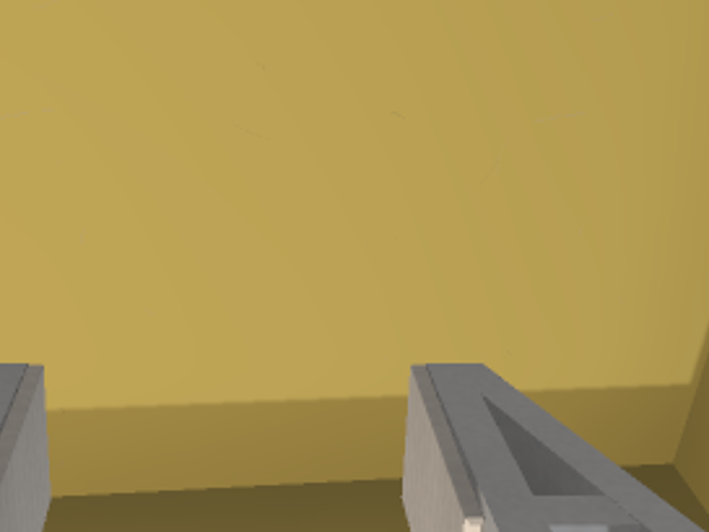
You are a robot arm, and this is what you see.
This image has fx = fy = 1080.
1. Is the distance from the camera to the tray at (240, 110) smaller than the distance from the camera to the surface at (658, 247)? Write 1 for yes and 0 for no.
1
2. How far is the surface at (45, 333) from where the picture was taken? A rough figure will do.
Approximately 26 cm
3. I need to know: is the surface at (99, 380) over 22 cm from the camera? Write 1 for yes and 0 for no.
1
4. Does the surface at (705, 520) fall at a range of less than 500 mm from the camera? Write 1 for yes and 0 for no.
1
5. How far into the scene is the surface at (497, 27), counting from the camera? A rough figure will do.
Approximately 25 cm
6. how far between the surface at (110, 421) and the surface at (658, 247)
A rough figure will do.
Approximately 15 cm
